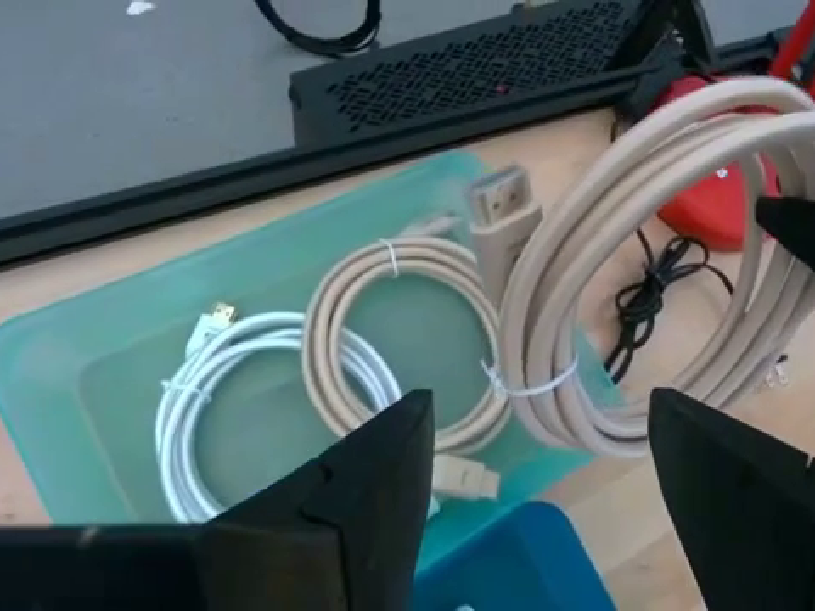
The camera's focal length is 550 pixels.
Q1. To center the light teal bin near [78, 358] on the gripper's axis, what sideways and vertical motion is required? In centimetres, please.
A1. left 22.9 cm and down 6.8 cm

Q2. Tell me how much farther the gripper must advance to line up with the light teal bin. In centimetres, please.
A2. 16.6 cm

